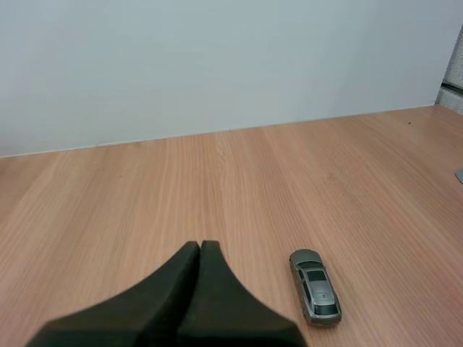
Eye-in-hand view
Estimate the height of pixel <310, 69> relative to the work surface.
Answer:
3.5 inches.
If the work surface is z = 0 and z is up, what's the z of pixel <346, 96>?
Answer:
1.4 inches.
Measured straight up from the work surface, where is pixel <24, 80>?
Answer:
4.8 inches.
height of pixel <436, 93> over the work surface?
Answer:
0.9 inches.
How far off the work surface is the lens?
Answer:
8.7 inches.
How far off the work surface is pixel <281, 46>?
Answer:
5.1 inches.
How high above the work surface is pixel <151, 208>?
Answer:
0.0 inches.
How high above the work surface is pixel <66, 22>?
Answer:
7.4 inches.
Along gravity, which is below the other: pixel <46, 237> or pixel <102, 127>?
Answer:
Pixel <46, 237>.
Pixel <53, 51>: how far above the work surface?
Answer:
6.1 inches.
